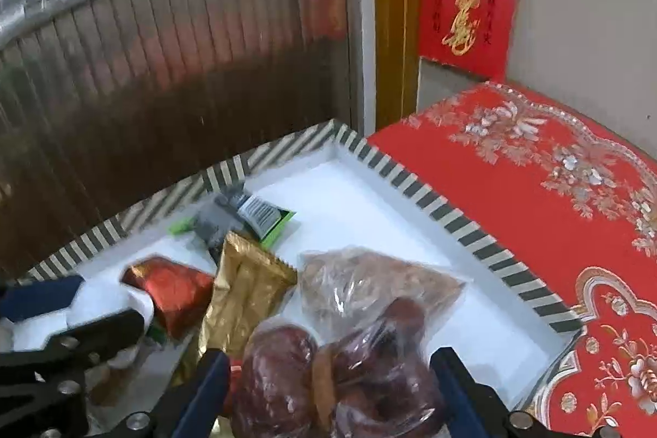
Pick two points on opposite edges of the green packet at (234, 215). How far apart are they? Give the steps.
Physical size ≈ 4.5 cm
Opposite edges: (210, 254), (249, 193)
Apparent size = √((249 − 210)² + (254 − 193)²) = 72 px
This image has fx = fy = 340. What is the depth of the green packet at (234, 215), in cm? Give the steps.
Distance = focal length × physical size / apparent size = 340 × 4.5 / 72 = 21.2 cm
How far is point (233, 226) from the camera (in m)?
0.19
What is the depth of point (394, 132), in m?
0.30
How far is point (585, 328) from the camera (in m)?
0.12
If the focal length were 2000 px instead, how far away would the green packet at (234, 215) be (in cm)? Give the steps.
Distance = focal length × physical size / apparent size = 2000 × 4.5 / 72 = 125.0 cm
